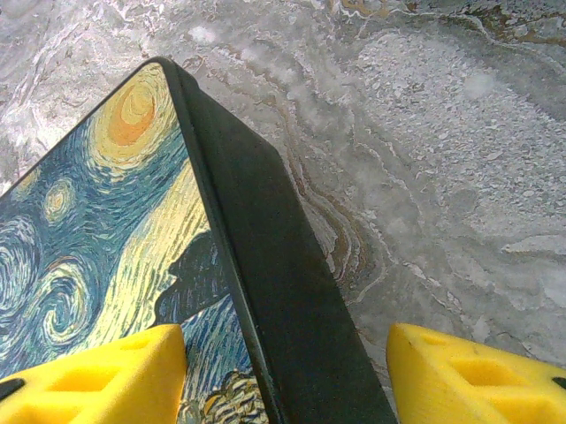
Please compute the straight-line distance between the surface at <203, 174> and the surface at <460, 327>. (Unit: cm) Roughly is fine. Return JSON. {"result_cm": 11}
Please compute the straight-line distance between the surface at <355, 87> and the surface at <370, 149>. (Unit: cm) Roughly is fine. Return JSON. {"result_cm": 4}
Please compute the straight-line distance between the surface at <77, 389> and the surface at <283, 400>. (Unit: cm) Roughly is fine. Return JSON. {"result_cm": 4}
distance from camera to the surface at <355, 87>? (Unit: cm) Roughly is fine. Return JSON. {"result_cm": 18}
